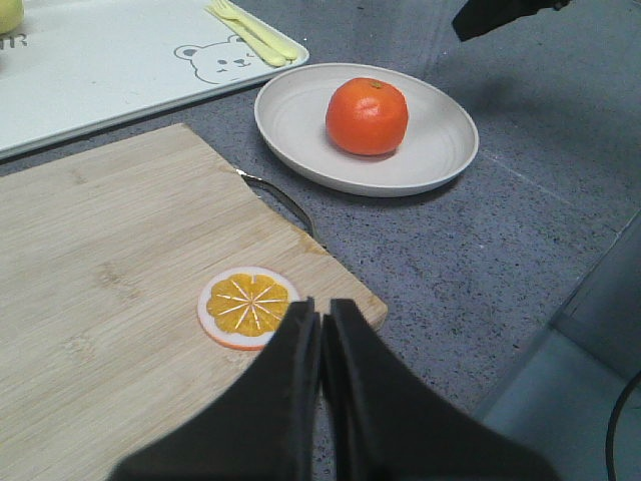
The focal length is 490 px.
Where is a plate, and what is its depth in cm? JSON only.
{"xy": [439, 145], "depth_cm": 46.4}
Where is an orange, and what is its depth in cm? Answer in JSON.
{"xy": [366, 119], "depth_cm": 40.0}
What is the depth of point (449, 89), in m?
0.554
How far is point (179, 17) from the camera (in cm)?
60.4
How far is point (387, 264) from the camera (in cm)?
34.5
